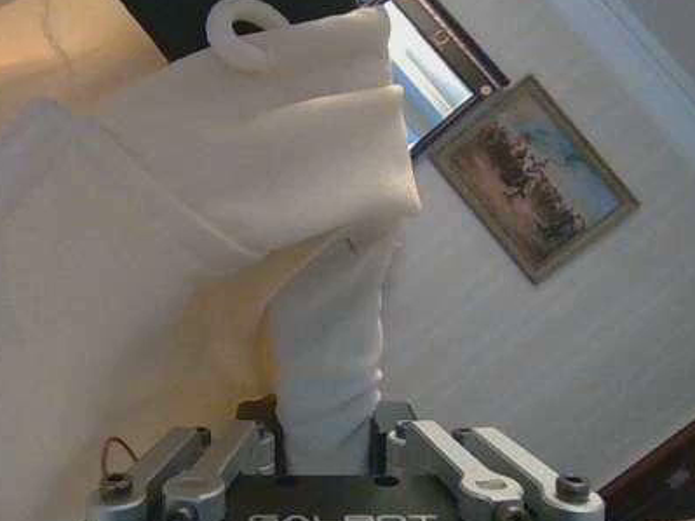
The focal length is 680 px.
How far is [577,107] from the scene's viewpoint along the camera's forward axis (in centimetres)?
333.6

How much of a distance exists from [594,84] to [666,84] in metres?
0.322

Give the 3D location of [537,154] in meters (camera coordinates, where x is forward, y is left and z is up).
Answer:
(3.352, -0.900, 0.509)

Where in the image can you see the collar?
(296, 98)

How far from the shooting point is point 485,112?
3.346 m

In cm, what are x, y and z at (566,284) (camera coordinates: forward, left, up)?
(339.6, -105.1, -11.8)

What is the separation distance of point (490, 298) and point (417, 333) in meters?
0.394

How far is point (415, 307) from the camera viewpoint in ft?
11.258

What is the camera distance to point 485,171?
11.041 feet

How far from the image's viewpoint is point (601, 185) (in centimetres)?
335.1

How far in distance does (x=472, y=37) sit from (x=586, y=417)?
1919 millimetres

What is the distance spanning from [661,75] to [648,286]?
992 mm

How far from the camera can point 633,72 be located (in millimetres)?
3316

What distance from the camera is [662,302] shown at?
3383 mm

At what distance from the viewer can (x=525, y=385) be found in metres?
3.435
